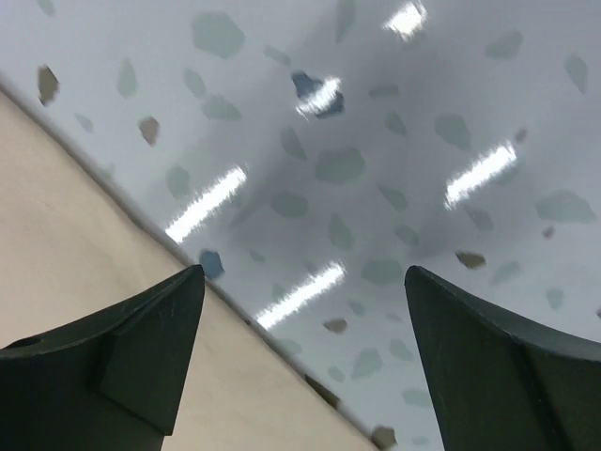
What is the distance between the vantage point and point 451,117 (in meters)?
0.135

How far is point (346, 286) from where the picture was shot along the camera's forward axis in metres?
0.168

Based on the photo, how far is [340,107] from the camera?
139 millimetres

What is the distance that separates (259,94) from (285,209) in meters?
0.047

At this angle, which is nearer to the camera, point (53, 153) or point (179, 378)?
point (179, 378)

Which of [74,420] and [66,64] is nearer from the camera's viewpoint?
[74,420]

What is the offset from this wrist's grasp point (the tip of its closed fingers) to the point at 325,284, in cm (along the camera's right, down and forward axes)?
(0.9, 0.6, 2.0)

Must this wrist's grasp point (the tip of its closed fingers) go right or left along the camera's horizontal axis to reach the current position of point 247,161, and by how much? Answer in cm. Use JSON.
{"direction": "left", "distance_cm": 2.3}

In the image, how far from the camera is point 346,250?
161mm

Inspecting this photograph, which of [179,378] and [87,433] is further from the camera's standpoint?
[179,378]

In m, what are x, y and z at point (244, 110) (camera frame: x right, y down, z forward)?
(-0.025, -0.047, 0.144)

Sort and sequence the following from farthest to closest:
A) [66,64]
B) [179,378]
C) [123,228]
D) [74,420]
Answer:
[123,228], [66,64], [179,378], [74,420]

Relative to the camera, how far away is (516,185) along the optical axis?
142 mm

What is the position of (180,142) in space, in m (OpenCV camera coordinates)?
(-0.052, -0.037, 0.151)

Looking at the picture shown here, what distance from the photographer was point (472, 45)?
0.126 metres

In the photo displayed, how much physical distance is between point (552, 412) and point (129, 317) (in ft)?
0.302

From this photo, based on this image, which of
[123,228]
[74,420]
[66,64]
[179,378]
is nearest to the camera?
[74,420]

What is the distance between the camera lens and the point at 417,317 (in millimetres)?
135

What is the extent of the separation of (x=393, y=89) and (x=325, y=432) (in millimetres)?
181

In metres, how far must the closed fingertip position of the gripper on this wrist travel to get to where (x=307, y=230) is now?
0.021

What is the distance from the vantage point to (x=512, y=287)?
158mm

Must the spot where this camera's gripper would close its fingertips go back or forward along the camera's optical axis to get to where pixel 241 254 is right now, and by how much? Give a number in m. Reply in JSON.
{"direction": "forward", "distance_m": 0.019}

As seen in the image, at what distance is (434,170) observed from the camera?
14.3cm

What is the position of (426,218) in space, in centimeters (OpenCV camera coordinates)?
(4.9, -0.5, 15.1)

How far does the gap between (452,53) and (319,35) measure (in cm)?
4.7

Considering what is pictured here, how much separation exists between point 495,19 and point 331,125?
6.5 cm

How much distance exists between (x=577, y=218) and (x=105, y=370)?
0.166 meters
